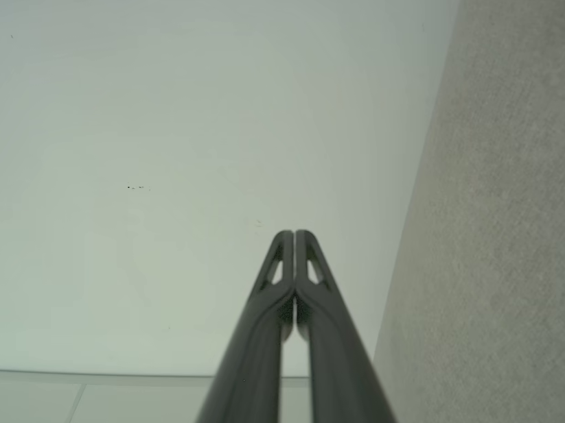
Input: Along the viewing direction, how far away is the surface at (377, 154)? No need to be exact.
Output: Looking through the camera, the surface at (377, 154) is about 0.62 metres away.
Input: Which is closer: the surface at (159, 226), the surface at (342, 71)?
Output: Of the surface at (159, 226) and the surface at (342, 71), the lower depth value goes to the surface at (342, 71).
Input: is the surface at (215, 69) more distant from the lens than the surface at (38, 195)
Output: no
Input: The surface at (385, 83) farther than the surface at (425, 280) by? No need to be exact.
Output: The depth of the surface at (385, 83) exceeds that of the surface at (425, 280) by 0.19 metres.
